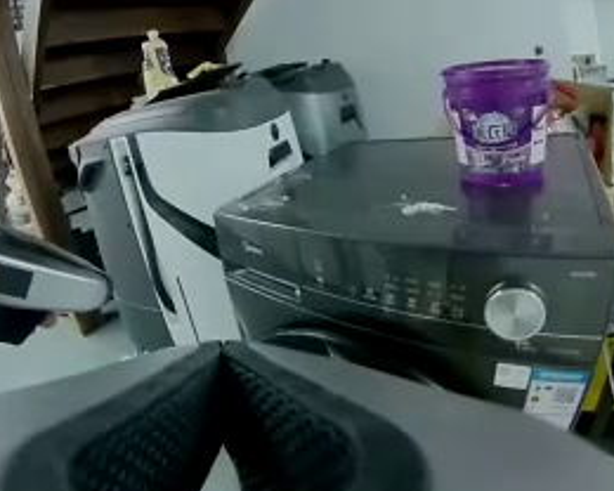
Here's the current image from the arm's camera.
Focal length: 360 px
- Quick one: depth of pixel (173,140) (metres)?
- 0.849 metres
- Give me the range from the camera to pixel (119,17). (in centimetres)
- 142.9 centimetres
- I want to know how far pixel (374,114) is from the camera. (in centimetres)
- 187.7 centimetres
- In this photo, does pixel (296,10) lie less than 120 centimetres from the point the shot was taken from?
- no
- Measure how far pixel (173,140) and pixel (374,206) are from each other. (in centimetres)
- 56.9 centimetres
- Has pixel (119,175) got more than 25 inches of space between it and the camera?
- yes
